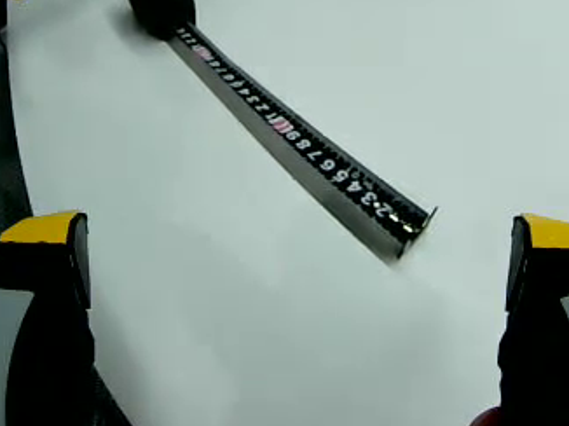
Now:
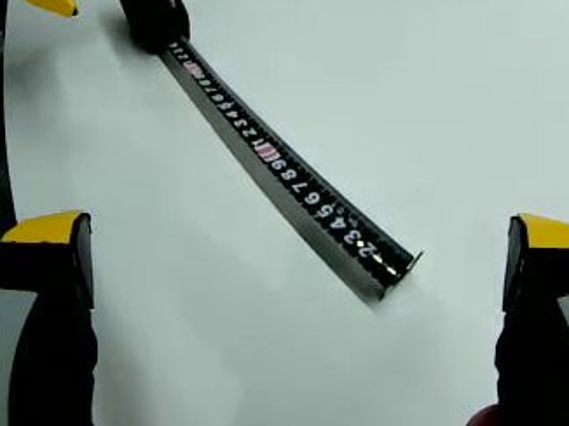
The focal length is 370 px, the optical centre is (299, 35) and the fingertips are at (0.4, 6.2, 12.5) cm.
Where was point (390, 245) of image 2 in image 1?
[405, 204]
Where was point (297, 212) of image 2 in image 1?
[313, 178]
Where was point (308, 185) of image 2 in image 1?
[322, 153]
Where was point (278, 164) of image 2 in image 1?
[292, 135]
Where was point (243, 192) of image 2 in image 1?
[259, 164]
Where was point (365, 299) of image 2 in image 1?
[383, 257]
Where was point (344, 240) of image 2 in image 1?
[361, 201]
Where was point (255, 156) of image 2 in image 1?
[270, 128]
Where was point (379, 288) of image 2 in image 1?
[397, 246]
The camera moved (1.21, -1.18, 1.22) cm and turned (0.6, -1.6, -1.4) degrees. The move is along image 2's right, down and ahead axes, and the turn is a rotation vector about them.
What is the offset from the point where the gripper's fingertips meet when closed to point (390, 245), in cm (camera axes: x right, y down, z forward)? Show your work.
In image 1: (405, 204)
Lens distortion: too large to triangulate
Estimated depth ≈ 15.0 cm
Right of the camera ≈ 4.2 cm
Down from the camera ≈ 9.9 cm
From the fingertips = (right, down, depth) − fingertips = (4.2, 9.9, 15.0) − (0.4, 6.2, 12.5) = (3.8, 3.7, 2.5) cm
Between the fingers? no
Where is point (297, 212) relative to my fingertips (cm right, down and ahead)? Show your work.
In image 1: (313, 178)
Lens distortion: too large to triangulate
Estimated depth ≈ 17.6 cm
Right of the camera ≈ -0.1 cm
Down from the camera ≈ 9.1 cm
From the fingertips = (right, down, depth) − fingertips = (-0.1, 9.1, 17.6) − (0.4, 6.2, 12.5) = (-0.5, 2.9, 5.1) cm
Between the fingers? no
